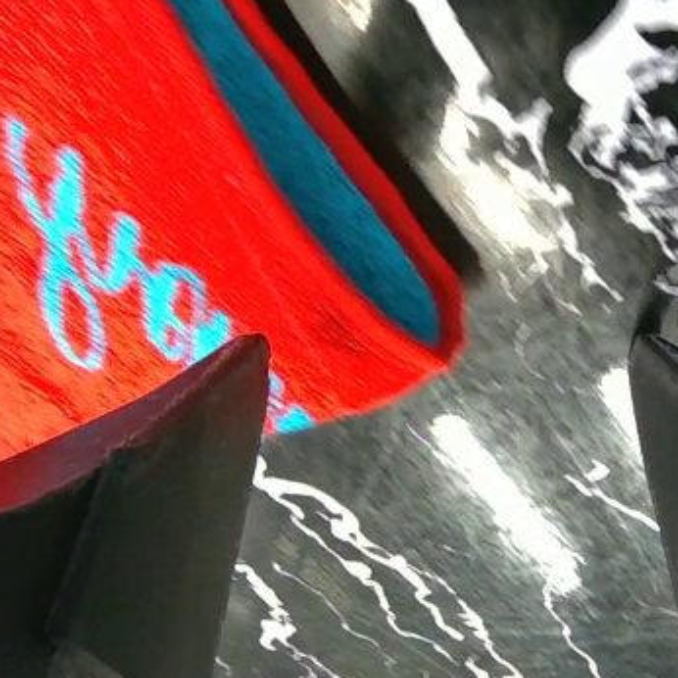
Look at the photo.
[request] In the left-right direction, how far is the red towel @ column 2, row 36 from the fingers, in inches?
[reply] My estimate is 3.1 in left.
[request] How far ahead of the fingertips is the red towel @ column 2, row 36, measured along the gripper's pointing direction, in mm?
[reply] Estimated 34 mm.
